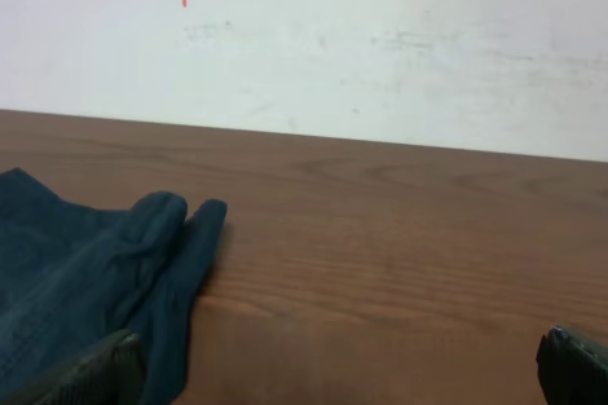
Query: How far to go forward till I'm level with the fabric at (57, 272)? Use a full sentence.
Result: The remaining forward travel before the fingers are even with the fabric at (57, 272) is 137 millimeters.
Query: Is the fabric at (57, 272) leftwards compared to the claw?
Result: Yes
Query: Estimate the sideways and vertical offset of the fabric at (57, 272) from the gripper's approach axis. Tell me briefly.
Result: Shift 173 millimeters left and 77 millimeters down.
